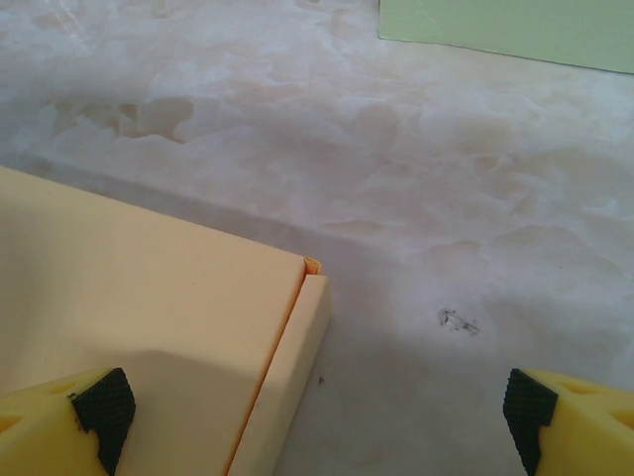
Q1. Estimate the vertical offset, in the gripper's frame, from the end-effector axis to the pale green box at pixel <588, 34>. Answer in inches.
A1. 3.2 in up

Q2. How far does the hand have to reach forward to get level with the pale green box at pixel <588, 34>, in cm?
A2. 11.4 cm

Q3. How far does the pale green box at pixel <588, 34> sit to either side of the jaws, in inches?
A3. 4.5 in right

